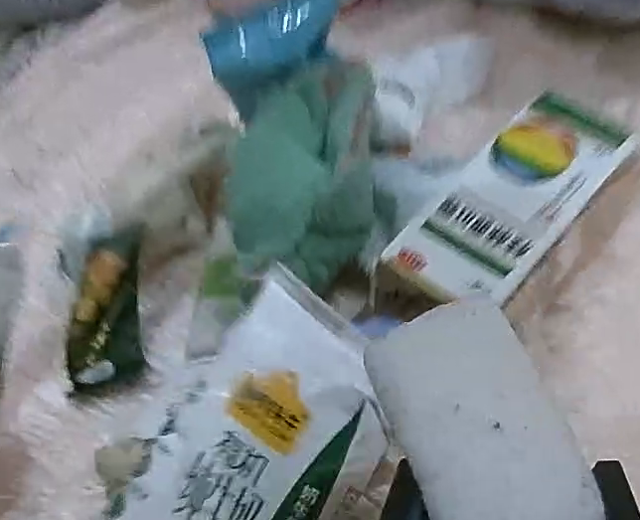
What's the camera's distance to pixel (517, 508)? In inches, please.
3.9 in

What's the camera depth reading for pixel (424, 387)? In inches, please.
4.7 in

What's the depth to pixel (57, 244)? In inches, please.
16.8 in

